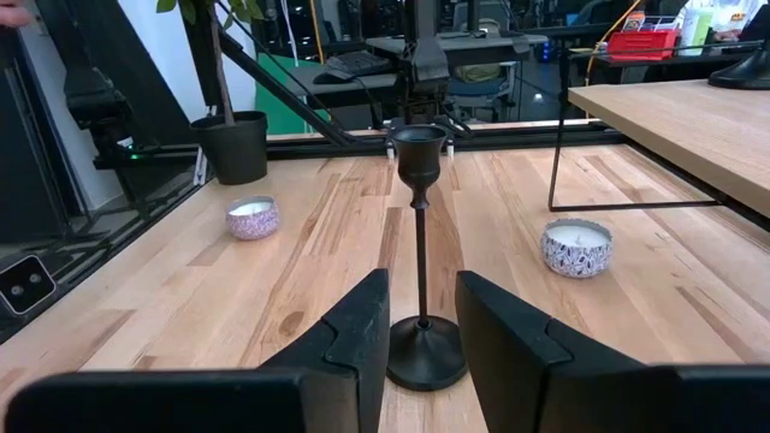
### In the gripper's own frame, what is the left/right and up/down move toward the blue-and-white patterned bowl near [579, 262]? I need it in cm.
Right 15.5 cm, down 10.4 cm.

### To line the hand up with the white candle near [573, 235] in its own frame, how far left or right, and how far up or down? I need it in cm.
Right 16.1 cm, down 9.1 cm.

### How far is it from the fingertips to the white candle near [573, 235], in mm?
310 mm.

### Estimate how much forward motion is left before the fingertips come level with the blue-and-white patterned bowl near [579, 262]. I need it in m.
0.216 m.

